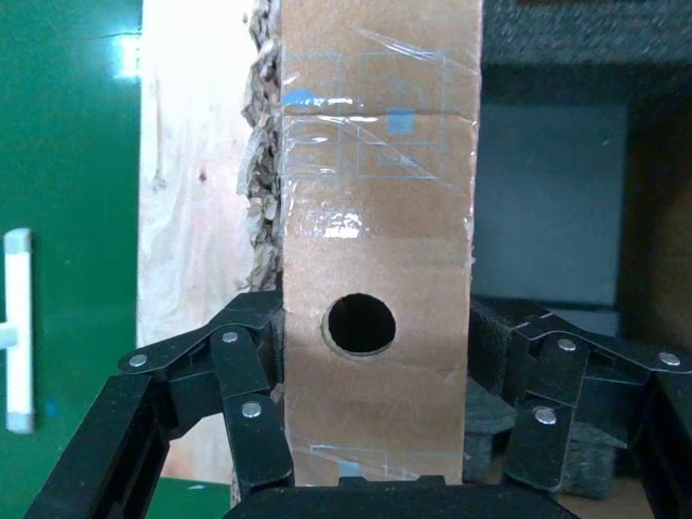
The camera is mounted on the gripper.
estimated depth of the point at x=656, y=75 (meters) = 0.324
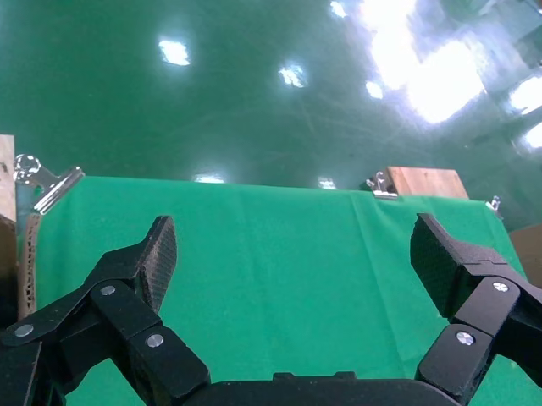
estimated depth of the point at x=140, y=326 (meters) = 0.092
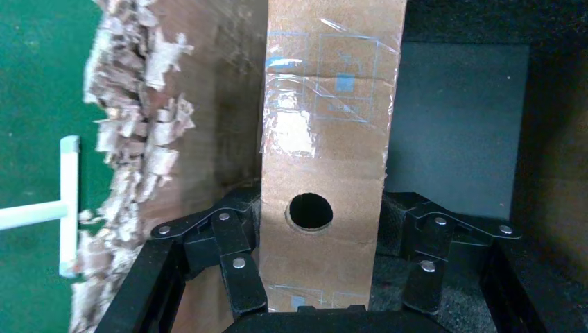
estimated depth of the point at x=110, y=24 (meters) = 0.105
